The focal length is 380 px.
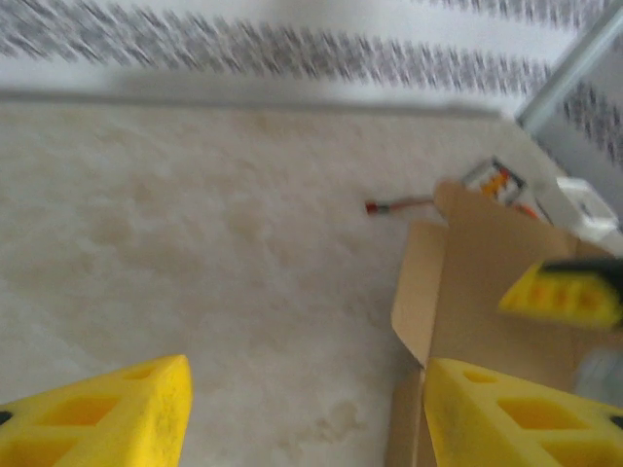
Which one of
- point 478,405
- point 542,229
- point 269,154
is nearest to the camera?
point 478,405

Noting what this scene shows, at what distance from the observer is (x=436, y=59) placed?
2.094 ft

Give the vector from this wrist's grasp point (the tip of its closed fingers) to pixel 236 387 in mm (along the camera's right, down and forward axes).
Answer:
(-58, 91, 224)

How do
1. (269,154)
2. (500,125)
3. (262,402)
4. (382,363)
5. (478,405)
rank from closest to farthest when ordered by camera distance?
(478,405) → (262,402) → (382,363) → (269,154) → (500,125)

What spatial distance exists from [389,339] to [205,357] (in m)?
0.18

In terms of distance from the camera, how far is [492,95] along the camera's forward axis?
2.462ft

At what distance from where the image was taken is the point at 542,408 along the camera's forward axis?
0.07 meters

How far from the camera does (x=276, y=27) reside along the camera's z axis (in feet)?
1.68

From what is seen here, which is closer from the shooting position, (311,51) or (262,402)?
(262,402)

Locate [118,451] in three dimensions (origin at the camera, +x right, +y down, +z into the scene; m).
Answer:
(-0.030, 0.034, 0.061)

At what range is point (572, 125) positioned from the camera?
752 mm

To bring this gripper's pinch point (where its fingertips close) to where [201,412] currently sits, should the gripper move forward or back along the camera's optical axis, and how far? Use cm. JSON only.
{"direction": "forward", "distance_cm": 20.6}

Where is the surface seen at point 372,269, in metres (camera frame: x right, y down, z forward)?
(0.076, 0.037, 0.435)

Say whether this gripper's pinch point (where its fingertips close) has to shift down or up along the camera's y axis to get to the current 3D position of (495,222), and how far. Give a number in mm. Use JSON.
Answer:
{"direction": "up", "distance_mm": 49}

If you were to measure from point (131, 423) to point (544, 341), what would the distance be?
0.40 meters

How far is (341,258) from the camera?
433mm

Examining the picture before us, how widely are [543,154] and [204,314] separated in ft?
2.31

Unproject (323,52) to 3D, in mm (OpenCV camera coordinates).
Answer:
(28, -272, 562)

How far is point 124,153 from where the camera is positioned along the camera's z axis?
44.0cm

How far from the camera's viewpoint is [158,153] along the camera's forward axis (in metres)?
0.46

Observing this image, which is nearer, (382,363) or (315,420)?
(315,420)

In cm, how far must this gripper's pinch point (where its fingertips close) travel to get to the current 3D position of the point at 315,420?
25.5

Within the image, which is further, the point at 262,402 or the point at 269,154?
the point at 269,154

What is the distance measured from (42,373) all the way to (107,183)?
7.94 inches

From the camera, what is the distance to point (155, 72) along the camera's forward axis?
50.3cm

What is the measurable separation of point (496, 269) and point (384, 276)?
11.6 cm

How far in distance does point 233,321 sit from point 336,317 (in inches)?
4.04
